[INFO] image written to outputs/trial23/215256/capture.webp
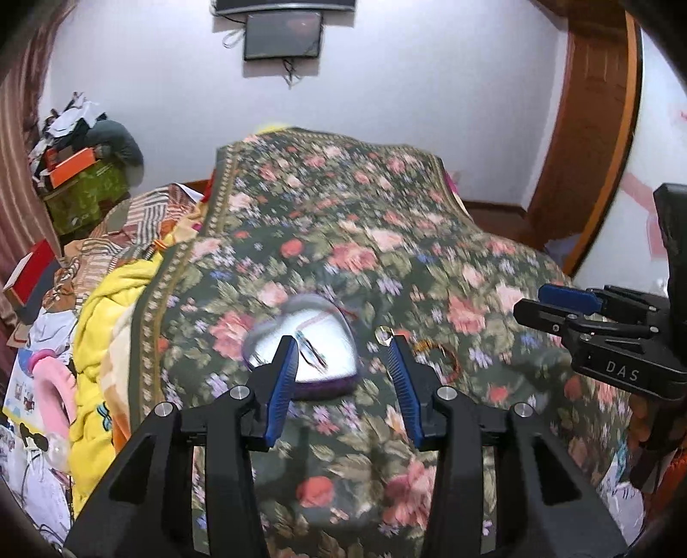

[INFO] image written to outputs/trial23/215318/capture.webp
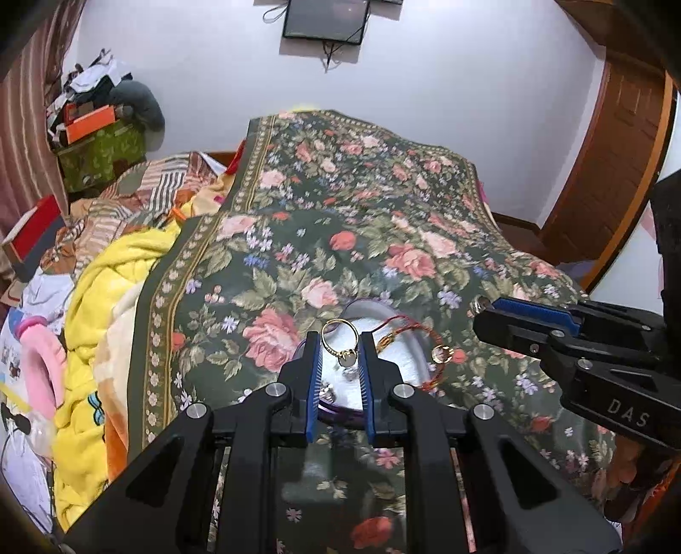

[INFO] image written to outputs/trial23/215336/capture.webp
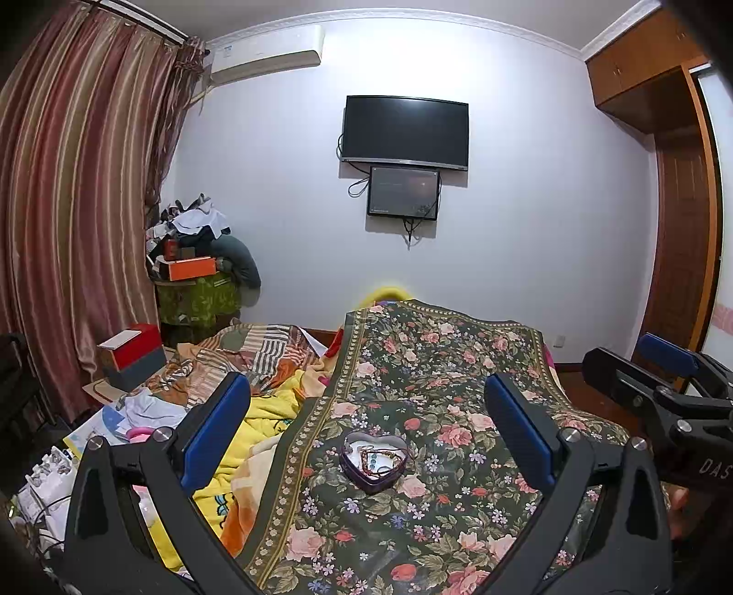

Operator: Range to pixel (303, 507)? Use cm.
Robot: 30.0 cm
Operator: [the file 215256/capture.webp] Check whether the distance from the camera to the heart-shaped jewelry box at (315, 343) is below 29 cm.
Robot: yes
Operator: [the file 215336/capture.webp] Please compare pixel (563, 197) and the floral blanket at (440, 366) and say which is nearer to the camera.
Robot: the floral blanket at (440, 366)
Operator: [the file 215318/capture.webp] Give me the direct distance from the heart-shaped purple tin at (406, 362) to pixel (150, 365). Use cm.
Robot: 22.4 cm
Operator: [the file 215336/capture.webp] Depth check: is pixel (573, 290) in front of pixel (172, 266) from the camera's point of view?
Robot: no
